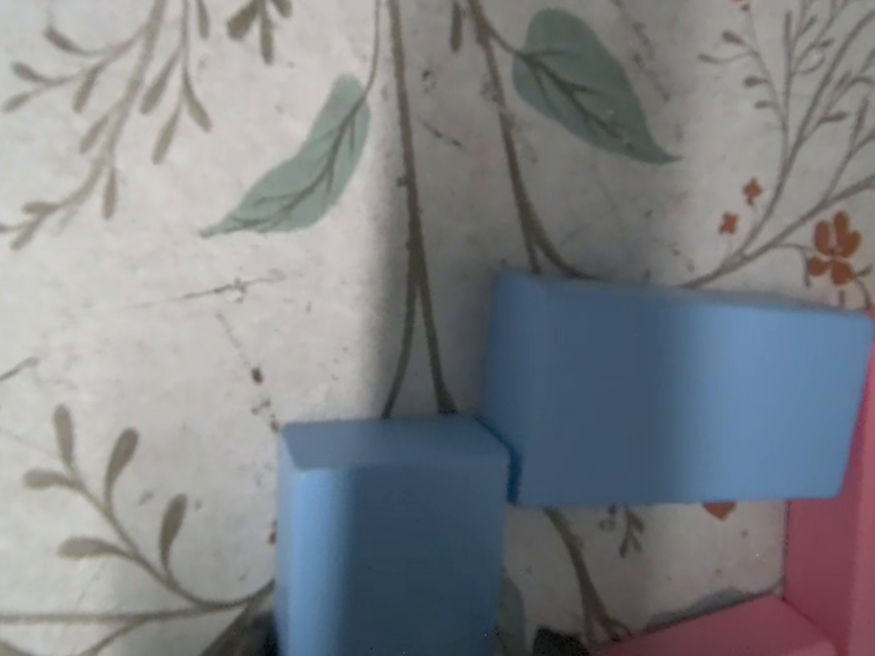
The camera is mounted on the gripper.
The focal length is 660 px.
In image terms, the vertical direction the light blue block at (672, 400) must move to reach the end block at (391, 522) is down.
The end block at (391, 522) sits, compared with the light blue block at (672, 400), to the left in the photo.
